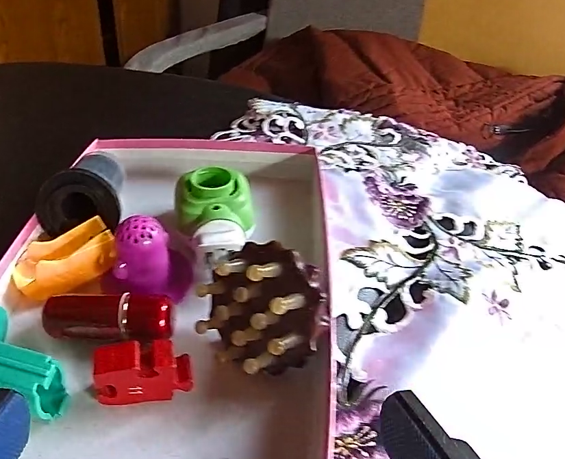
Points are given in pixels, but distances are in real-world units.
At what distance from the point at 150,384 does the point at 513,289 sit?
252 millimetres

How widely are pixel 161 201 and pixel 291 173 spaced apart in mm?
105

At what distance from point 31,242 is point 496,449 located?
306mm

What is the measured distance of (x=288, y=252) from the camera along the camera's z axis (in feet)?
0.628

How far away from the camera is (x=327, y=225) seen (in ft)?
0.829

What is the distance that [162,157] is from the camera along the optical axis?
1.096ft

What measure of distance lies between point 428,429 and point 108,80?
0.596m

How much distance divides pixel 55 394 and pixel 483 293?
10.39 inches

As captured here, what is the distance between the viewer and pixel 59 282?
0.218 metres

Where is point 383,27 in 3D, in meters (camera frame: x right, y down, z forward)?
(0.243, -0.452, 0.855)

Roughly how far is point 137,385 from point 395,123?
35.8 cm

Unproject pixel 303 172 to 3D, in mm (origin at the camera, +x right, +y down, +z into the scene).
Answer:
(17, -45, 335)

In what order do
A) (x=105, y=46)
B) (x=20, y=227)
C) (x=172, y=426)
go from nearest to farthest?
1. (x=172, y=426)
2. (x=20, y=227)
3. (x=105, y=46)

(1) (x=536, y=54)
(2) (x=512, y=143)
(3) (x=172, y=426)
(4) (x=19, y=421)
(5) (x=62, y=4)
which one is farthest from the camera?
(5) (x=62, y=4)

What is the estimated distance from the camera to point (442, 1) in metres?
0.775

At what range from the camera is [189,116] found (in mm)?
441

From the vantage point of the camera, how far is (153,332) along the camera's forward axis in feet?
0.643

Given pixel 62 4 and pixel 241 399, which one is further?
pixel 62 4

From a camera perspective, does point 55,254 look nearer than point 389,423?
No

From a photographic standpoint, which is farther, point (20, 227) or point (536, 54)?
point (536, 54)

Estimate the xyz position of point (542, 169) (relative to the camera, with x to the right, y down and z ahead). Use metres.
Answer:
(0.404, -0.099, 0.557)

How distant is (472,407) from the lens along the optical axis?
0.201 m

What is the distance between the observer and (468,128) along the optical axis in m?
0.574
